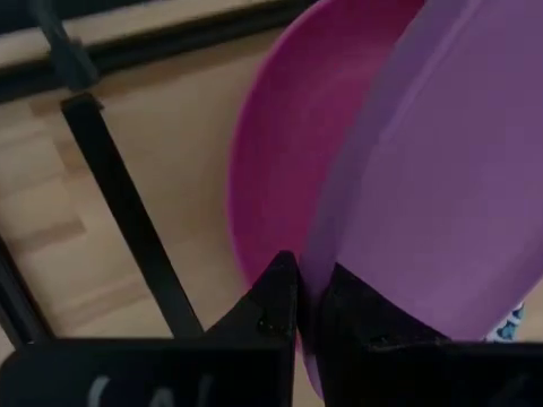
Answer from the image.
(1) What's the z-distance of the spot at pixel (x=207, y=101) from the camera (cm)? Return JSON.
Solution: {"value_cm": 30.6}
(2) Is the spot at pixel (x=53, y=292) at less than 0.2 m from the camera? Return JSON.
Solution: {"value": false}
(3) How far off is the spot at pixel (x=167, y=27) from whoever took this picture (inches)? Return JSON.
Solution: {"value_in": 10.9}
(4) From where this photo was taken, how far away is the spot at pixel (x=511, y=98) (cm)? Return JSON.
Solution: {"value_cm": 12.3}
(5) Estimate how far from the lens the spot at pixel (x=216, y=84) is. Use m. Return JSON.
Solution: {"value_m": 0.306}
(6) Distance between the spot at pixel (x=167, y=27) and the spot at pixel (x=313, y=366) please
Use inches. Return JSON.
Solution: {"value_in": 10.6}
